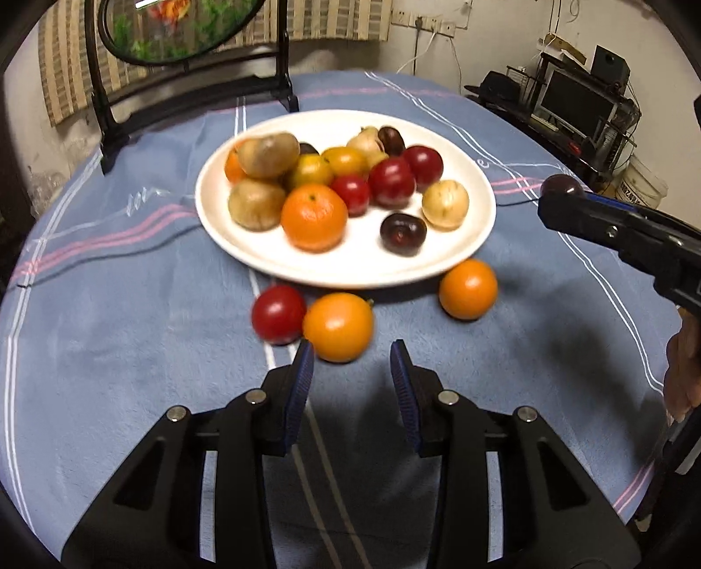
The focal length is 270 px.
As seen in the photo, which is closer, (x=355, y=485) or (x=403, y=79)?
(x=355, y=485)

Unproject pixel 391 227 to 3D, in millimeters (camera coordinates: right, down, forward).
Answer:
(27, -33, 173)

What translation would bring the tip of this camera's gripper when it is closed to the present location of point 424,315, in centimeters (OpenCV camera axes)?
(4.7, -1.1, 3.4)

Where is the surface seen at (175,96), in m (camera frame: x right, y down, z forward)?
(-0.304, -0.313, 0.311)

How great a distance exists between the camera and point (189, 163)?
0.255 m

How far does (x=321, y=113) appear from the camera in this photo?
0.277 m

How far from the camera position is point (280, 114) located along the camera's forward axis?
14.57 inches

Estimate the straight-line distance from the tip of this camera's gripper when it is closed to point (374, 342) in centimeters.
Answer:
2.6

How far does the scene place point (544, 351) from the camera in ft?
0.490

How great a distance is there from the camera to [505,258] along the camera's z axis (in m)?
0.200

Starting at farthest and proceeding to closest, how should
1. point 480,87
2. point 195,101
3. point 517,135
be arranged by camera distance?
point 480,87 > point 517,135 > point 195,101

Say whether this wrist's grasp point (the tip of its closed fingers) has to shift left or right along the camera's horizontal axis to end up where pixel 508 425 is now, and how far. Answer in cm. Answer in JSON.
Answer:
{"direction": "right", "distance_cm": 5.1}

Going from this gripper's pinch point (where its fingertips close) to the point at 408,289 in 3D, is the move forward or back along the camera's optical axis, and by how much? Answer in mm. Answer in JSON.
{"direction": "forward", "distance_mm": 45}

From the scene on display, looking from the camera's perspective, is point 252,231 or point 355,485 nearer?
point 355,485

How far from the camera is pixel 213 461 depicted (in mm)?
100

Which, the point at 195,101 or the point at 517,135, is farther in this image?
the point at 517,135

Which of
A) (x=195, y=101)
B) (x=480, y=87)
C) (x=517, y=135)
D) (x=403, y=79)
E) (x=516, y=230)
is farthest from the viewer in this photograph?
(x=480, y=87)

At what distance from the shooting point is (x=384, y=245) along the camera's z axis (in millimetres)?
192

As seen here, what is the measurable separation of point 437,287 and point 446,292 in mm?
25

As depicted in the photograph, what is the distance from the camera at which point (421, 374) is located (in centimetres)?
9.3

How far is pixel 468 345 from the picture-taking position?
0.152 metres

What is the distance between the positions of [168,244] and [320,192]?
0.134 metres

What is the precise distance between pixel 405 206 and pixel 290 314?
140 mm

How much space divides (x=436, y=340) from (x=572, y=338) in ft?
0.410

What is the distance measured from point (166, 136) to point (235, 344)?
0.385m

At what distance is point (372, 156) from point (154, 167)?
26.9 centimetres

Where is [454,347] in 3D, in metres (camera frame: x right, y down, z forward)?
(0.063, 0.042, 0.151)
